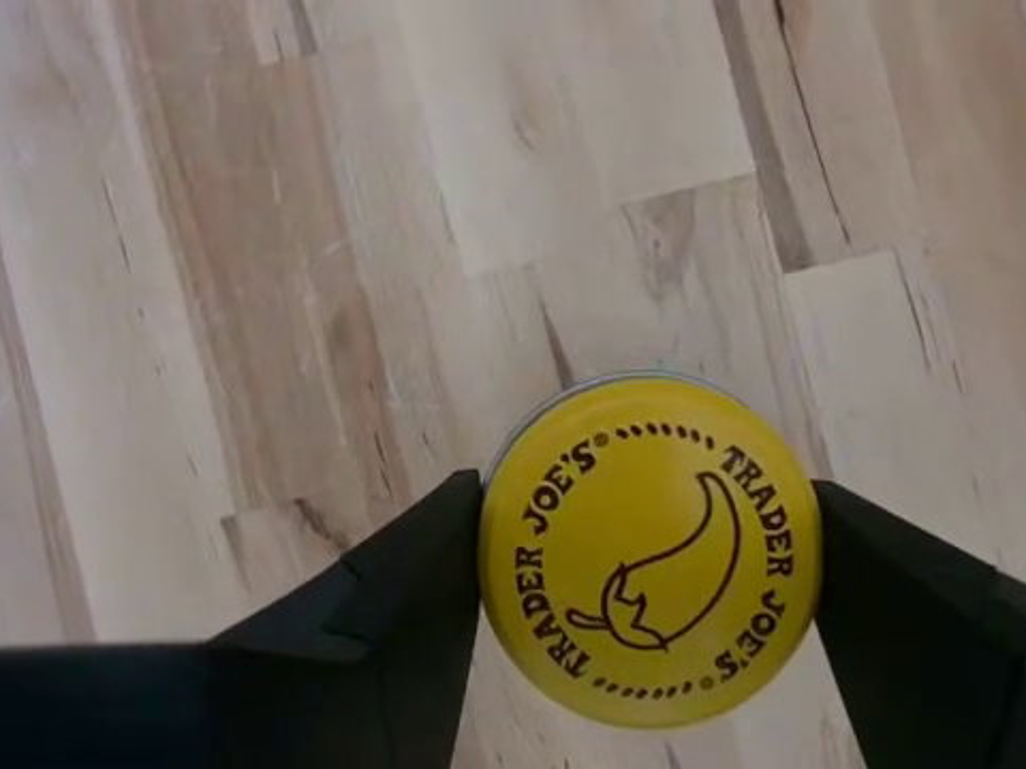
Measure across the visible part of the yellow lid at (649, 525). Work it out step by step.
Actual span ≈ 4.9 cm
Endpoints: (649, 374), (649, 727)
Span in the image = 727 - 374 = 353 px
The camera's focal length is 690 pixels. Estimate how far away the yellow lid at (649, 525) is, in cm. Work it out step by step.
Distance = focal length × actual span / span in the image = 690 × 4.9 / 353 = 9.6 cm
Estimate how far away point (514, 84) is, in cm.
20.4
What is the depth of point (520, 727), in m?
0.20
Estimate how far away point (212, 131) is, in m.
0.20
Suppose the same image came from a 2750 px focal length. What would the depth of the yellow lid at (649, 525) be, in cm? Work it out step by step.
Distance = focal length × actual span / span in the image = 2750 × 4.9 / 353 = 38.2 cm
